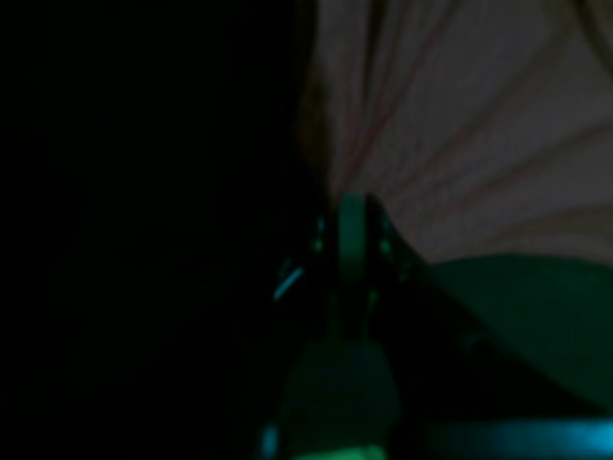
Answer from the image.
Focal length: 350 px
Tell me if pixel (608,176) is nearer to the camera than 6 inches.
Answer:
no
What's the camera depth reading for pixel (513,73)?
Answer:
6 inches
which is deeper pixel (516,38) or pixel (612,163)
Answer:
pixel (612,163)
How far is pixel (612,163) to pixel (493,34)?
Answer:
5 inches
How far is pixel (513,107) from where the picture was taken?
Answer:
6 inches
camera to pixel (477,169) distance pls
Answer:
6 inches
